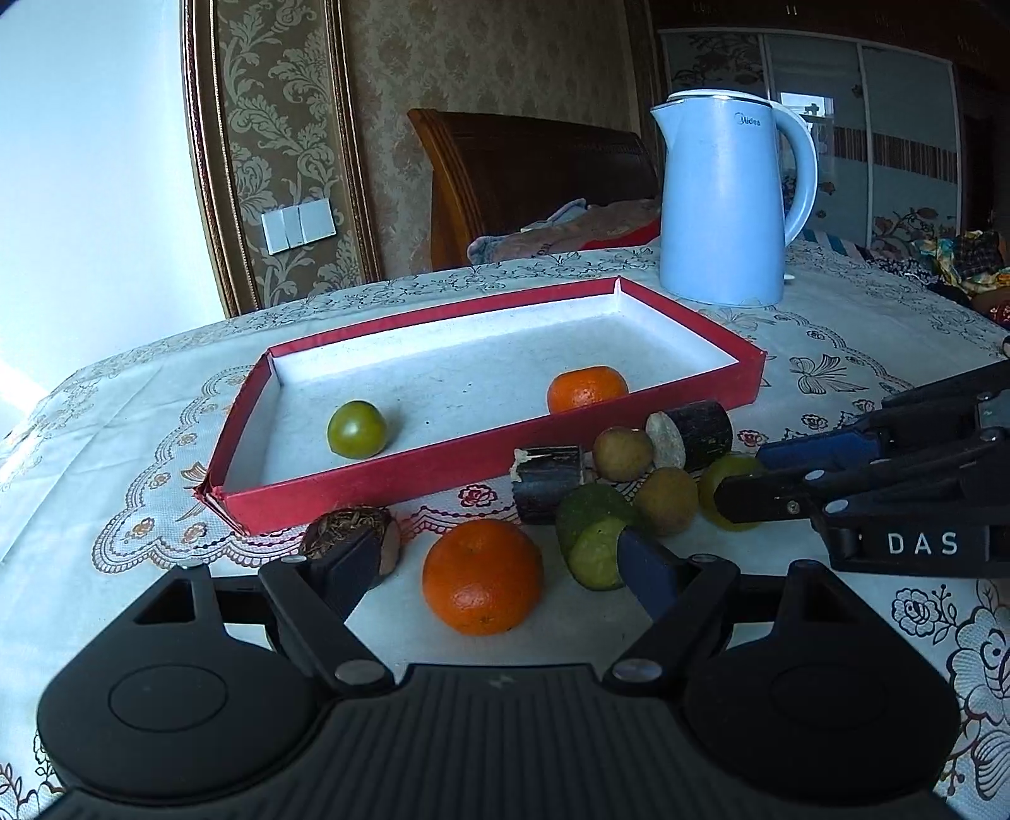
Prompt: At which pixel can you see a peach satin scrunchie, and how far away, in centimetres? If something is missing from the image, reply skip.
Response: skip

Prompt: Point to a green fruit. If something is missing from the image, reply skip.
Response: 357,429

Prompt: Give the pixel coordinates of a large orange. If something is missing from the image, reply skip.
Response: 483,577

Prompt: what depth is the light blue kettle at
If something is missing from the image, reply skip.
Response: The depth is 40.5 centimetres.

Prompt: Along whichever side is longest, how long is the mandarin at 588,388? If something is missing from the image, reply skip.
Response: Approximately 4.3 centimetres.

